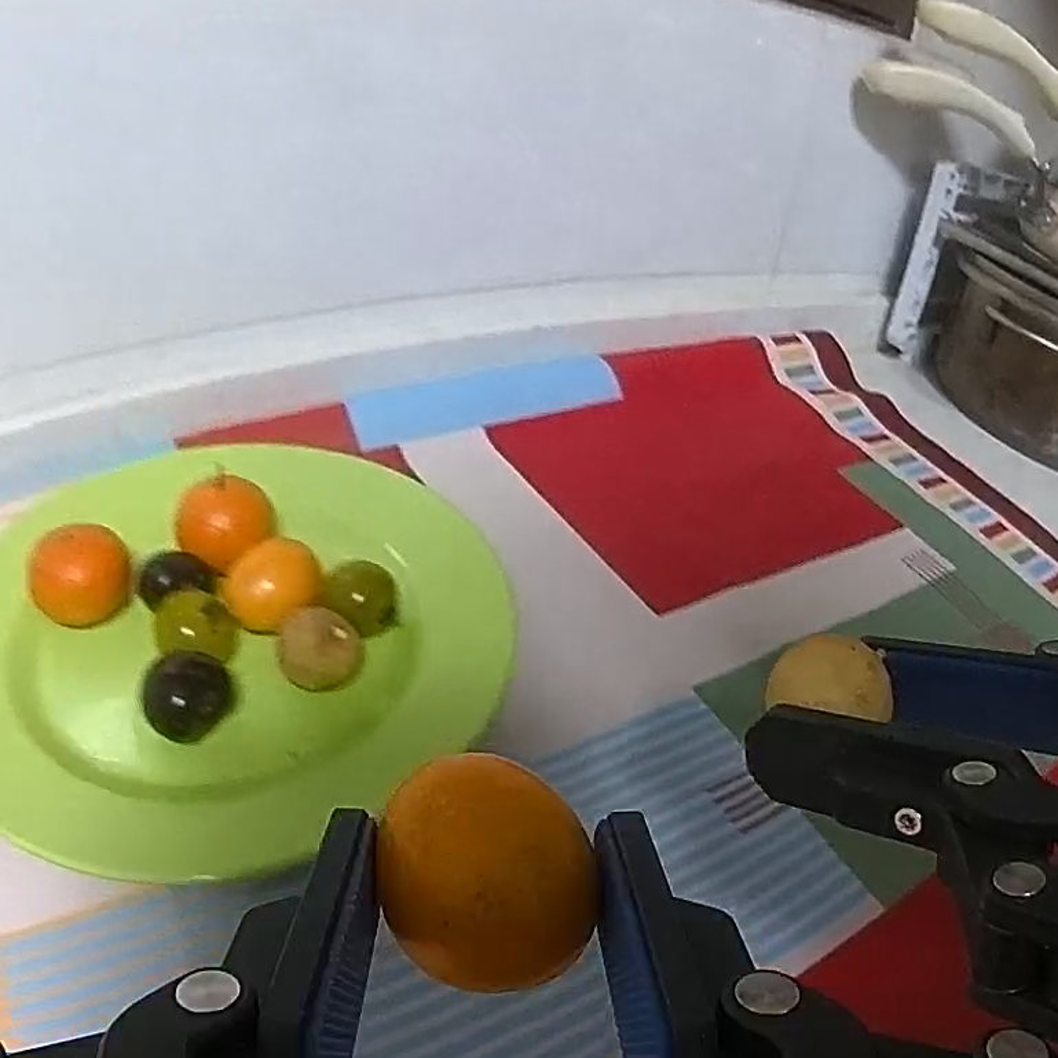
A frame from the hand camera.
**Question:** Quick check: is the orange located at x=486, y=871 less than 6 cm wide?
**Answer:** yes

**Question:** Would you say the orange located at x=486, y=871 is farther from the viewer than the green plate located at x=456, y=568, or closer to the viewer?
**Answer:** closer

**Question:** Where is the orange located at x=486, y=871 vertically in the frame compared to the green plate located at x=456, y=568, up or down?
**Answer:** down

